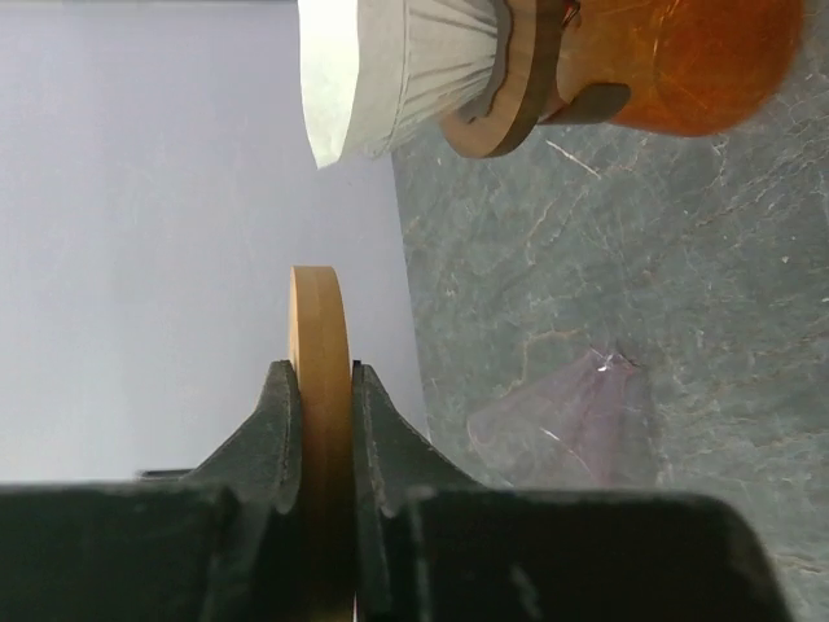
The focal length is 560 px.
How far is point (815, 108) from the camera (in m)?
0.25
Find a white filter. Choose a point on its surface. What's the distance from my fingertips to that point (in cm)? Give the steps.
Where the fingertips would meet: at (331, 378), depth ≈ 14.9 cm
White filter: at (397, 55), depth ≈ 20.4 cm
Forward = object depth − fingertip depth = 20.4 − 14.9 = 5.5 cm
Right of the fingertips ≈ 2.3 cm
Down from the fingertips ≈ -11.2 cm
Straight-line distance = √(forward² + right² + down²) = √(5.5² + 2.3² + (-11.2)²) = 12.7 cm
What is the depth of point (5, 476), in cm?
70.1
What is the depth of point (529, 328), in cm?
49.6
